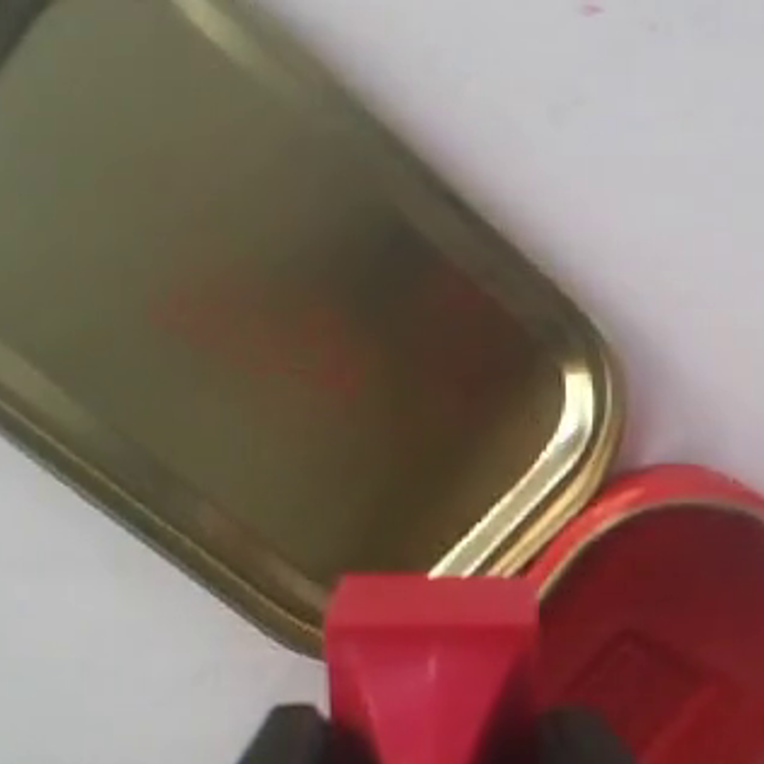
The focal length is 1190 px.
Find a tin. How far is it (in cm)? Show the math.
Pixel: (124, 218)
Opposite edges: (79, 487), (369, 116)
Apparent span = √((369 - 79)² + (487 - 116)²) = 471 px
Physical span ≈ 8.6 cm
Distance = focal length × physical span / apparent span = 1190 × 8.6 / 471 = 21.7 cm
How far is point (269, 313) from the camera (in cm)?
21.4
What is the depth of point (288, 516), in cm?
22.6
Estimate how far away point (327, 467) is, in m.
0.223
